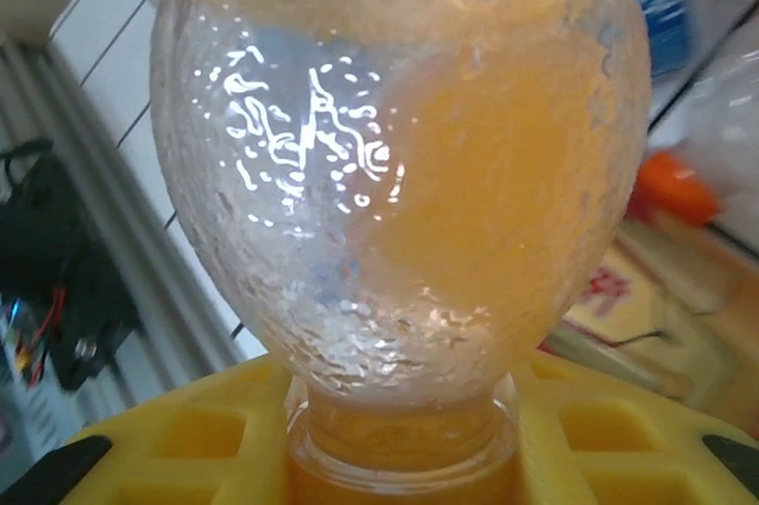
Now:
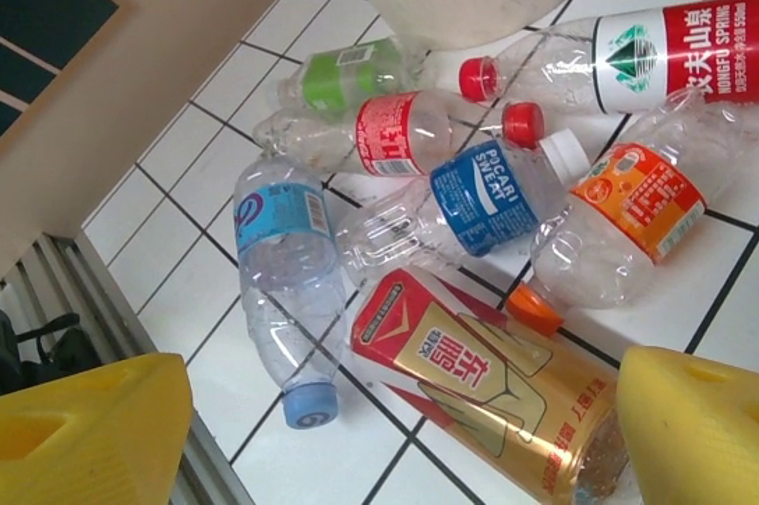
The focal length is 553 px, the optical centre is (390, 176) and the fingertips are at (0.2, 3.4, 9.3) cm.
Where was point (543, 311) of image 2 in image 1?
[690, 194]
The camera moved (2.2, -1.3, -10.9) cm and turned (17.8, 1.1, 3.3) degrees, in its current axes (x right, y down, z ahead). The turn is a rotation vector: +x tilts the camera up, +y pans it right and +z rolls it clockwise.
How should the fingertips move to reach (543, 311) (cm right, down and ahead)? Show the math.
Match in image 1: (690, 194)
Lens distortion: small
Corrected for the turn = (690, 194) rotated by (-17.8, -1.1, -3.3) degrees = (698, 354)
Parallax in x = 698 - 543 = 155 px
Pixels from centre = 698 - 390 = 308 px
Depth = (focal length × move right - pixels from centre × move ahead) / parallax = (553 × 2.2 - 308 × (-10.9)) / 155 = (1216.6 - (-3357.2)) / 155 = 4573.8 / 155 = 29.5 cm
Right of the camera = (x - centre x) × depth / focal length = (543 - 390) × 29.5 / 553 = 8.2 cm
Down from the camera = (y - centre y) × depth / focal length = (311 - 176) × 29.5 / 553 = 7.2 cm
Offset = (right, down, depth) - fingertips = (8.2, 7.2, 29.5) - (0.2, 3.4, 9.3) = (8.0, 3.8, 20.2) cm
Between the fingers? no
